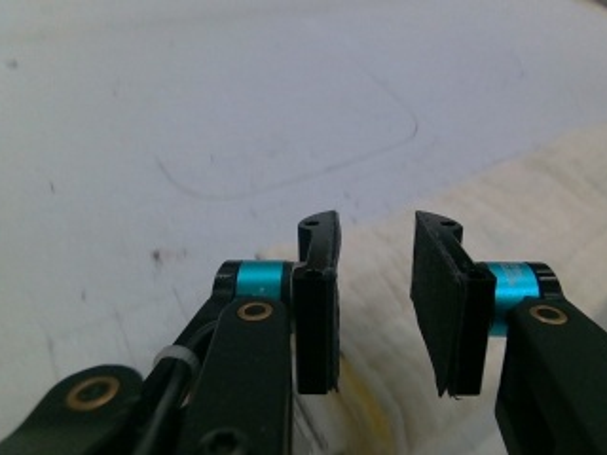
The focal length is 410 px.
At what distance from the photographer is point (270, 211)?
182 millimetres

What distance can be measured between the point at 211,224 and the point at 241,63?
13.2 centimetres

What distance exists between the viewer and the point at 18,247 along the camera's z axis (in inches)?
6.23

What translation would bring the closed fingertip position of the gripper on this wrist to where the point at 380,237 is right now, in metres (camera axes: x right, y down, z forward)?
(0.014, -0.003, 0.060)

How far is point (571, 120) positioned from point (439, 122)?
3.94 inches

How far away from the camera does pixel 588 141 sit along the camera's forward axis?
22.9 cm

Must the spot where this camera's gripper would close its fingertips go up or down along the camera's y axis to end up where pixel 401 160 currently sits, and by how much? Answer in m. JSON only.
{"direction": "up", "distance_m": 0.043}

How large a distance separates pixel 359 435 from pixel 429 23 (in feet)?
1.082

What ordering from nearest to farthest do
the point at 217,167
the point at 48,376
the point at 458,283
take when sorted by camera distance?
the point at 458,283, the point at 48,376, the point at 217,167

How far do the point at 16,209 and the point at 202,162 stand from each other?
0.244 feet

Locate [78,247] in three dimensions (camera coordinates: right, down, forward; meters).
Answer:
(-0.084, 0.007, 0.161)

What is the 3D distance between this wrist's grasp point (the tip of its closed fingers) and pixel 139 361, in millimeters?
82

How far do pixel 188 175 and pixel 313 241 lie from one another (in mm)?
119

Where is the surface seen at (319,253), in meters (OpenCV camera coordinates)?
(0.003, 0.005, 0.083)

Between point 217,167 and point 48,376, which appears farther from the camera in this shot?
point 217,167

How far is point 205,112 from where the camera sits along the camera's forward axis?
8.74 inches

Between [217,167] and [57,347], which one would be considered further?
[217,167]

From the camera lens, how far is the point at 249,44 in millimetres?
275

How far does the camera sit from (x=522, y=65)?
0.306 m

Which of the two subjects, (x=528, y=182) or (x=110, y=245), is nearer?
(x=110, y=245)

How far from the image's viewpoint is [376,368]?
0.384ft

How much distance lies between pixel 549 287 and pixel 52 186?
0.607 ft

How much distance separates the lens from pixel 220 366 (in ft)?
0.191

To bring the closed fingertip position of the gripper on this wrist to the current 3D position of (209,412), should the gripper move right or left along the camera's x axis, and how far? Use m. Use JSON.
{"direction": "left", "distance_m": 0.030}

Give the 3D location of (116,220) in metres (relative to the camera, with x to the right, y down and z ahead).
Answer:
(-0.074, -0.003, 0.170)

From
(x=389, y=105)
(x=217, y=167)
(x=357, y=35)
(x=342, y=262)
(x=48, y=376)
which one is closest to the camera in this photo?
(x=48, y=376)

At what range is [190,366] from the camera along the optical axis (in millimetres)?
67
